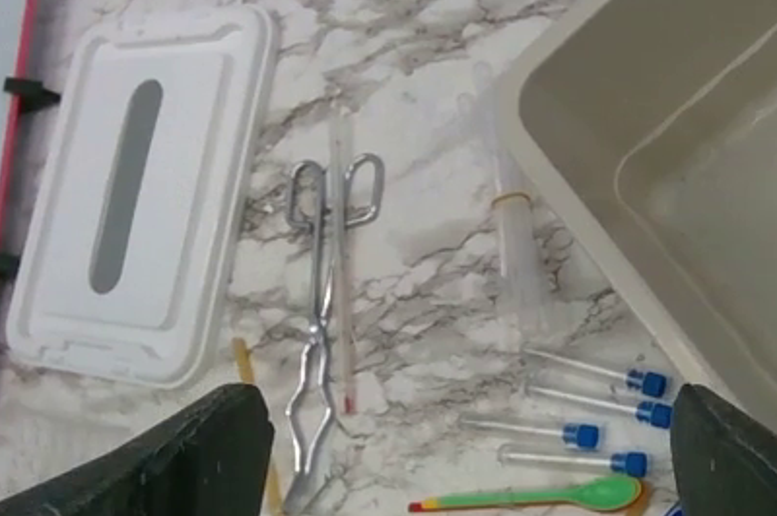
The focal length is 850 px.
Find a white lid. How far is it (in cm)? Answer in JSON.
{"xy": [129, 257], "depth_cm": 62.6}
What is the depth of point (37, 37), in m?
0.756
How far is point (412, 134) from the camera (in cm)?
55.1
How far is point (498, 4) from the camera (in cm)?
54.4
